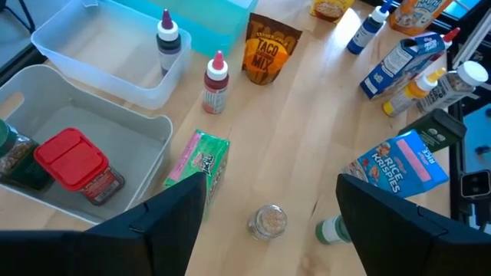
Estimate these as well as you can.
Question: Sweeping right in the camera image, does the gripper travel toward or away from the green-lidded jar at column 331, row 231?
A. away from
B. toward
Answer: B.

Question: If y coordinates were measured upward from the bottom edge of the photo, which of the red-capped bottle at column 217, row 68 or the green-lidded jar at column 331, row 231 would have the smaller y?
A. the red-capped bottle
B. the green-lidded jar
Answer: B.

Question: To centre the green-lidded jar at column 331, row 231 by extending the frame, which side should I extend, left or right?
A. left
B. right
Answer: B.

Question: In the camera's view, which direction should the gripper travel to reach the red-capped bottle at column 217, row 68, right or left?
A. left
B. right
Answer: A.

